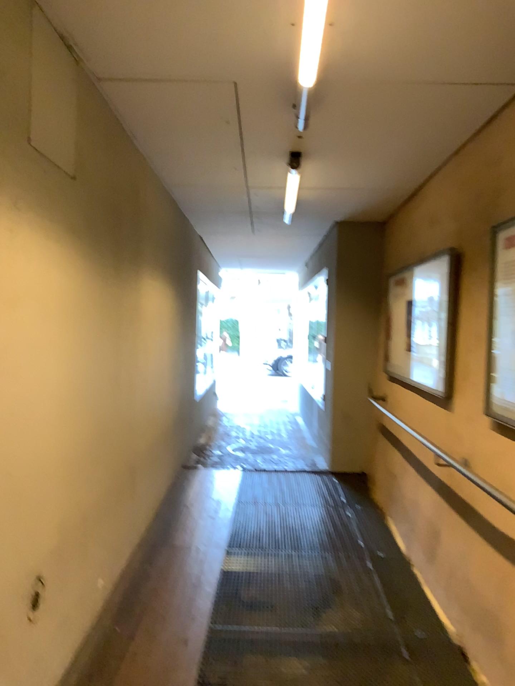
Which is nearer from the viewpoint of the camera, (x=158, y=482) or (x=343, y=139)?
(x=343, y=139)

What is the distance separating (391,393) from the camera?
4.86m

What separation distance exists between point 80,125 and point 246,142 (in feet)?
3.74

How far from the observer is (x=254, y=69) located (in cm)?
239

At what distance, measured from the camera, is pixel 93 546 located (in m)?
2.74

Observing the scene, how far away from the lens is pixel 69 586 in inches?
94.8

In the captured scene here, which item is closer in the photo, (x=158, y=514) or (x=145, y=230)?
(x=145, y=230)

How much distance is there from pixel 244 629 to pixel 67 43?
2.73 metres

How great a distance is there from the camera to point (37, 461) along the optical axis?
6.71 ft

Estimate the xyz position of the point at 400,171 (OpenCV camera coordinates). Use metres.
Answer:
(0.95, -1.14, 3.85)

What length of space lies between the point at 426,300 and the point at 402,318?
0.80m

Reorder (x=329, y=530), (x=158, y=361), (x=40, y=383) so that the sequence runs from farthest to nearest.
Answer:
1. (x=158, y=361)
2. (x=329, y=530)
3. (x=40, y=383)

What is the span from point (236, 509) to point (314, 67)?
3401mm

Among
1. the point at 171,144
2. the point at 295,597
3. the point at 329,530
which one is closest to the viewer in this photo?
the point at 295,597

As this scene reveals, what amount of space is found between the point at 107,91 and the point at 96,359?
4.14 feet

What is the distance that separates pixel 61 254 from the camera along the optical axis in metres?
2.28

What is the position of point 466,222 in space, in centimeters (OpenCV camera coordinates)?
(117, -66, 321)

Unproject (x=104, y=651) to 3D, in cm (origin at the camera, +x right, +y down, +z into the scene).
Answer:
(-70, 142, 262)

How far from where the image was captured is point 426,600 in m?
3.19

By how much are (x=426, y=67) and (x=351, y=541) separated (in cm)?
306

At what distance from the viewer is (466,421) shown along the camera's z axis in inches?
120

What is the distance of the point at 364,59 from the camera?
2.25 m

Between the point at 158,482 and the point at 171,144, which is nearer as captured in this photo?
the point at 171,144
